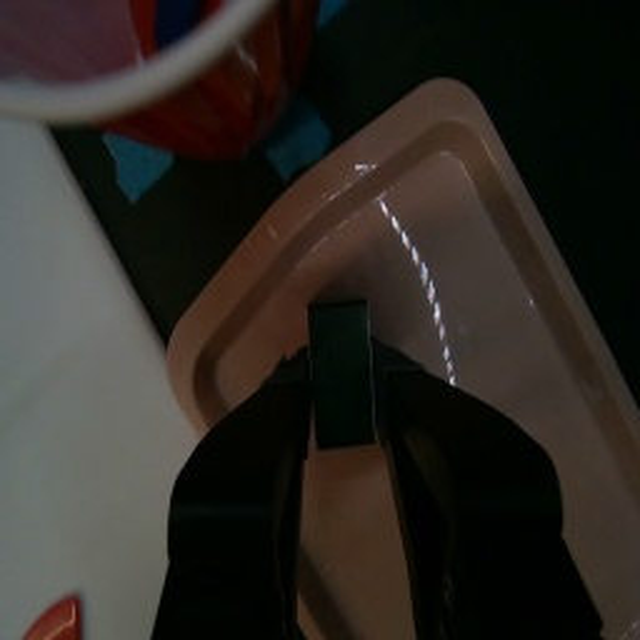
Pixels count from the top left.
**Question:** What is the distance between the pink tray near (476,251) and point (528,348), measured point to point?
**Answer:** Around 35 mm

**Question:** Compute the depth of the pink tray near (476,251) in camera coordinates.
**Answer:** Around 147 mm

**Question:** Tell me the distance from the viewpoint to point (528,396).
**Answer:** Around 151 mm

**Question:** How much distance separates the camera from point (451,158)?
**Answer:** Around 145 mm

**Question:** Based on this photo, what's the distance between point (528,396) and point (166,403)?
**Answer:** Around 140 mm

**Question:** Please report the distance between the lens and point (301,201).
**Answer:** Around 139 mm

